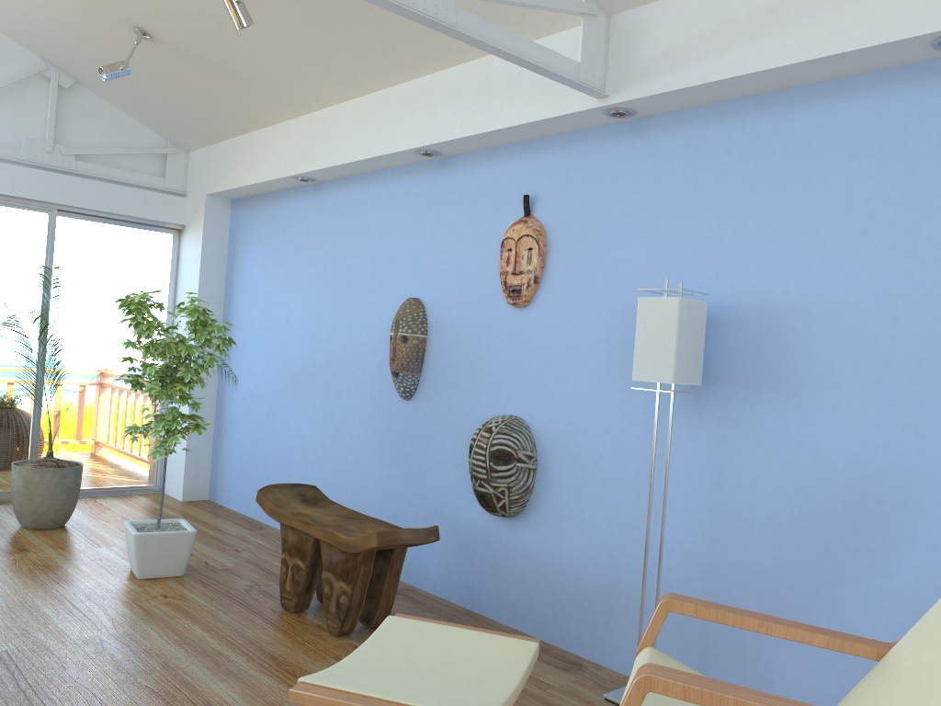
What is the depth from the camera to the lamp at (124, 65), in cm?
458.4
